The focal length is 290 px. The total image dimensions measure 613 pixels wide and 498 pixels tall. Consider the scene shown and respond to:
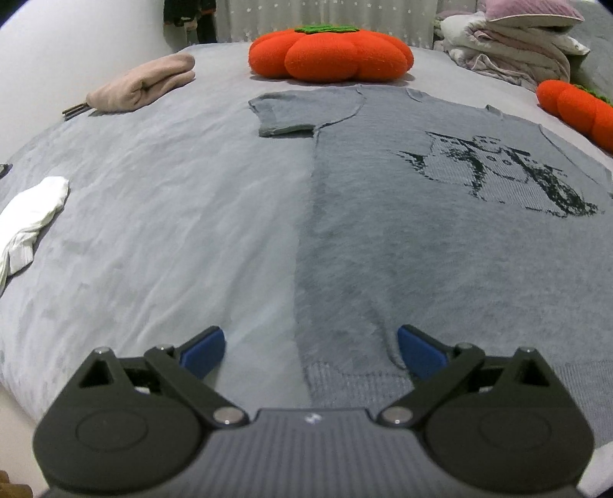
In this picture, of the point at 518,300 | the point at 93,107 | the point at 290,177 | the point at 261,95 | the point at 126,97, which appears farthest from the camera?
the point at 93,107

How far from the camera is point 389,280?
17.1cm

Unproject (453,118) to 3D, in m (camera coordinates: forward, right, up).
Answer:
(0.362, 0.216, 0.221)

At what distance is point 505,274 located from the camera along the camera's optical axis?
0.170 m

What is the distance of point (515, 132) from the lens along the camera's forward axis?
35.8 cm

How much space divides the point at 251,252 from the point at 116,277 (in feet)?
0.353

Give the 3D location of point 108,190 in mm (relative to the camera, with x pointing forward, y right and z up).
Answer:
(256, -232, 82)

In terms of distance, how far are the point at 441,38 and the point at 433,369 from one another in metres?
2.640

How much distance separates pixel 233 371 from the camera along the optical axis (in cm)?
13.8

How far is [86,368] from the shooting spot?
69 millimetres

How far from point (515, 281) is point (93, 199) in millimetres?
412

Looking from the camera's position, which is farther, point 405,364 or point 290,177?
point 290,177

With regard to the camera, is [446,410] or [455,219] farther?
[455,219]

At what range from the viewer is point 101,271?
181 millimetres

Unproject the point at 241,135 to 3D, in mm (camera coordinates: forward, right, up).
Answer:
(315, -87, 154)

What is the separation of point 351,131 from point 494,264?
0.223 metres

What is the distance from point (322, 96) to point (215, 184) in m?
0.265

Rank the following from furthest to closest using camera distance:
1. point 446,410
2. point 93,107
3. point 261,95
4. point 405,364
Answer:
point 93,107 > point 261,95 > point 405,364 > point 446,410

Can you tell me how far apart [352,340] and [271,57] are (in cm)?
55.9

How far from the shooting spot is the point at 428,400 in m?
0.065

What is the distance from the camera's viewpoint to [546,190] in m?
0.242

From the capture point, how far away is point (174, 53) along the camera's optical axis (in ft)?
6.091

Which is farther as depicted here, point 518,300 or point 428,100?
point 428,100
